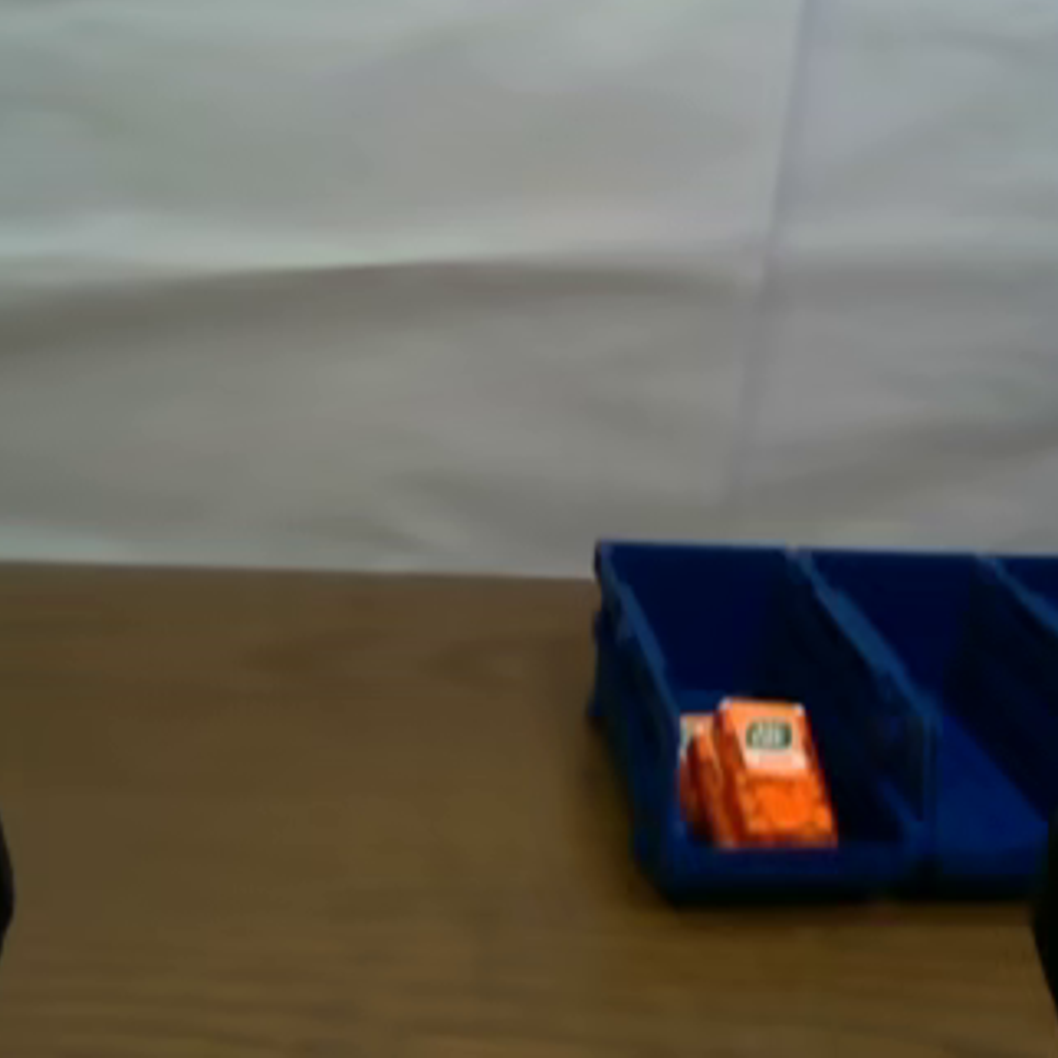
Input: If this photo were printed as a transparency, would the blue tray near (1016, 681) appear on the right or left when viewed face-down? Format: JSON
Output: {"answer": "left"}
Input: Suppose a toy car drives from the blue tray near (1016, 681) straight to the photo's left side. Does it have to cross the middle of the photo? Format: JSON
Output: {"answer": "yes"}
